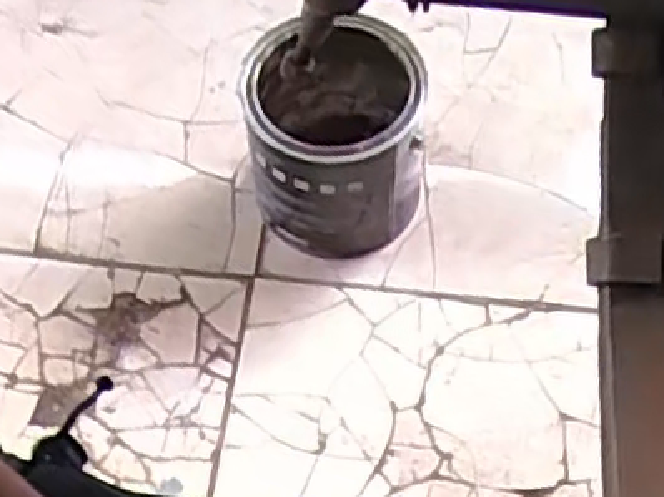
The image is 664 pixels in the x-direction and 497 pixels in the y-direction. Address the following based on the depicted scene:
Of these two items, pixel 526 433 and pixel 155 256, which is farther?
pixel 155 256

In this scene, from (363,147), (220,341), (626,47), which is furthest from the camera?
(220,341)

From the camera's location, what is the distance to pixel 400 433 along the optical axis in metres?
0.843

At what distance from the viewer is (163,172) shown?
3.047 ft

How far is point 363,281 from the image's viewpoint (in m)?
0.889

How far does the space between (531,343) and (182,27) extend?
43.9 centimetres

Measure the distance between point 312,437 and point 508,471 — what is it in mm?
159

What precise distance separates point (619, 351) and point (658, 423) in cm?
4.3

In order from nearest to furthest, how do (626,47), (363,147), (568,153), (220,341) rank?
(626,47), (363,147), (220,341), (568,153)

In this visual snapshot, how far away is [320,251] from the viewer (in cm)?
89.5

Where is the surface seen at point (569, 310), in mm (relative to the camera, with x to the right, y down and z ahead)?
(201, 52, 881)

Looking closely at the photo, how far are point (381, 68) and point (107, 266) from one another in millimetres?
285

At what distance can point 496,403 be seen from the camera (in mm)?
843

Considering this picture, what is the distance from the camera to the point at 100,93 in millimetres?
955

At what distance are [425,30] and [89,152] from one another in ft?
1.074

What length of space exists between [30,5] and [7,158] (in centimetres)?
15.2

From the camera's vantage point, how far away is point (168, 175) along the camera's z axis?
3.040 feet

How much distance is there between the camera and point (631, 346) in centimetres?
55.6

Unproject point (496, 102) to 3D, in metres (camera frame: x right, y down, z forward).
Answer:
(0.149, -0.132, 0.953)

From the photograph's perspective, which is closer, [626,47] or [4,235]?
[626,47]

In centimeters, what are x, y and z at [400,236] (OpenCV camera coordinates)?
(6.0, -1.0, 91.6)

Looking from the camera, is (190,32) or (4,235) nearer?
(4,235)

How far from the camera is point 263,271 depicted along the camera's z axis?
91.3 cm
